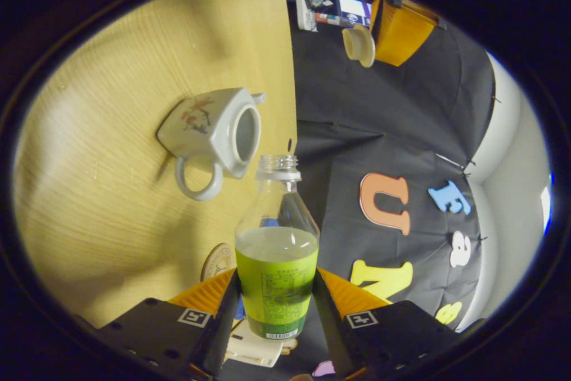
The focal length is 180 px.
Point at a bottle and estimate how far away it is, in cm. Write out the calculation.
Location: (277, 230)
Endpoints: (235, 248), (318, 248)
Span in the image = 318 − 235 = 83 px
Physical span ≈ 5.6 cm
Depth = focal length × physical span ÷ span in the image = 180 × 5.6 ÷ 83 = 12.1 cm
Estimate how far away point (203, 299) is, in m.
0.084
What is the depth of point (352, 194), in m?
0.791
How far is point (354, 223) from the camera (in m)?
0.718
